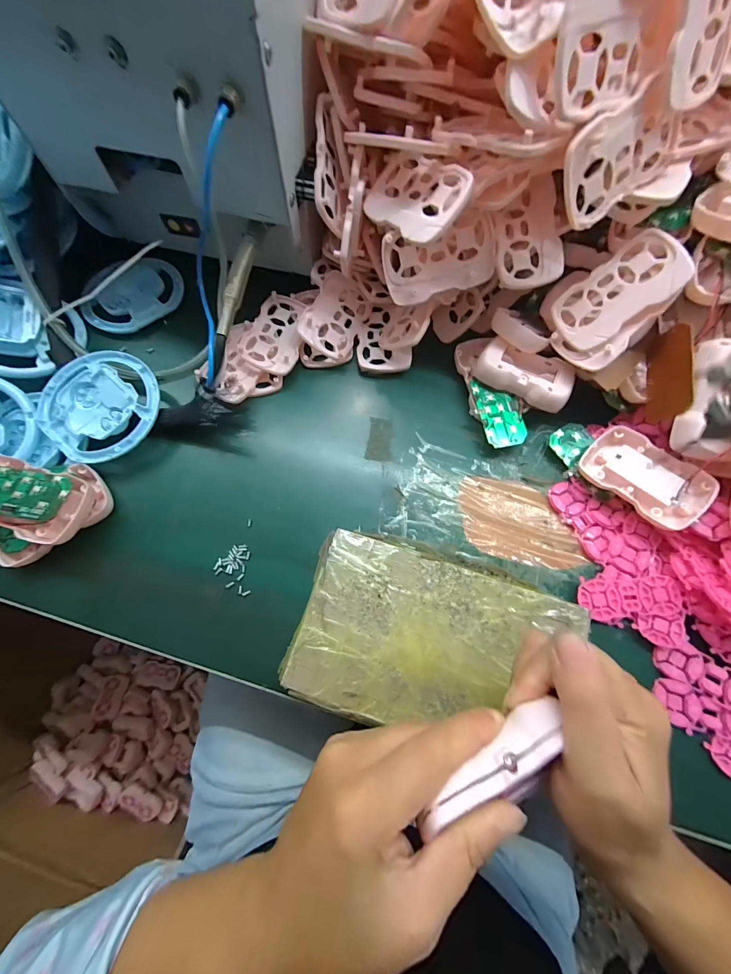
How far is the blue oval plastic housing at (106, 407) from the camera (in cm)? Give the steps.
Opposite edges: (37, 409), (160, 409)
Physical size: about 10.9 cm
Apparent size = 160 - 37 = 123 px
Focal length: about 350 px
Depth = focal length * physical size / apparent size = 350 * 10.9 / 123 = 31.0 cm
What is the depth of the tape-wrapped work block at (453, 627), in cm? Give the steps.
Opposite edges: (321, 547), (588, 637)
Physical size: about 21.3 cm
Apparent size = sqrt((588 - 321)^2 + (637 - 547)^2) = 282 px
Depth = focal length * physical size / apparent size = 350 * 21.3 / 282 = 26.4 cm
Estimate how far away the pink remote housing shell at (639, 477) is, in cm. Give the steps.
Opposite edges: (593, 441), (704, 514)
Physical size: about 11.0 cm
Apparent size = sqrt((704 - 593)^2 + (514 - 441)^2) = 133 px
Depth = focal length * physical size / apparent size = 350 * 11.0 / 133 = 28.9 cm
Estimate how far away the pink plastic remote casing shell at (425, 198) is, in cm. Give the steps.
Opposite edges: (456, 164), (412, 243)
Physical size: about 7.0 cm
Apparent size = sqrt((456 - 412)^2 + (243 - 164)^2) = 90 px
Depth = focal length * physical size / apparent size = 350 * 7.0 / 90 = 27.2 cm
